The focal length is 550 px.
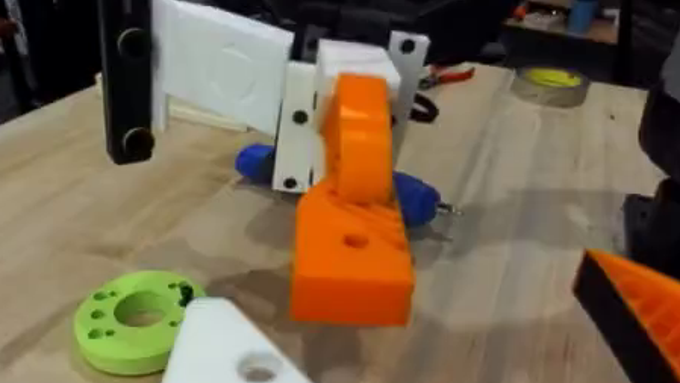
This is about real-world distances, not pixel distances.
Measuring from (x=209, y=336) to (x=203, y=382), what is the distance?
0.016 metres

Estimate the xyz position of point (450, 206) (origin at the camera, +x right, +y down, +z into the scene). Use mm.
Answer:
(108, 15, 543)

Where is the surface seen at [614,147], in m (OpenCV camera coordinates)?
(0.337, -0.053, 0.690)

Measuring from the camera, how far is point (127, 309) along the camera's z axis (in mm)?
381

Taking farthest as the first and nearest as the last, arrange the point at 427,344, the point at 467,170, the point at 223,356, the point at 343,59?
the point at 467,170 > the point at 427,344 > the point at 343,59 > the point at 223,356

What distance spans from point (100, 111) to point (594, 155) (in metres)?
0.615

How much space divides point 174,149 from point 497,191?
0.358 metres

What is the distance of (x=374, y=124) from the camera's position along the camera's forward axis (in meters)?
0.203

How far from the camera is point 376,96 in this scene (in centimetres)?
21.3

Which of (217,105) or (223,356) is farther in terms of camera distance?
(217,105)

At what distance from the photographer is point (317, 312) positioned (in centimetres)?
17.0

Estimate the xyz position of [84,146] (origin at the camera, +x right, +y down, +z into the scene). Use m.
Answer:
(-0.290, -0.051, 0.622)

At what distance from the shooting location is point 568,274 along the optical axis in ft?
1.520

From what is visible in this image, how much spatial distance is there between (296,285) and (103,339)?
0.763 feet

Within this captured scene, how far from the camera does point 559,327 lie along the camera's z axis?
1.336ft

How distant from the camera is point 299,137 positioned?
0.286m

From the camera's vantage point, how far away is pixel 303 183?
11.68 inches

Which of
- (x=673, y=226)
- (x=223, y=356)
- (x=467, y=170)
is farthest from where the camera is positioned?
(x=467, y=170)

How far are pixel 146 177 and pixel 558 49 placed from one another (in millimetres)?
2049

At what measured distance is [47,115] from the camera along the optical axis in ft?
2.253

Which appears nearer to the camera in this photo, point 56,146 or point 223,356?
point 223,356

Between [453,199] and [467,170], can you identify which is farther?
[467,170]

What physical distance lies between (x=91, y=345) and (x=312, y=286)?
23.8 cm
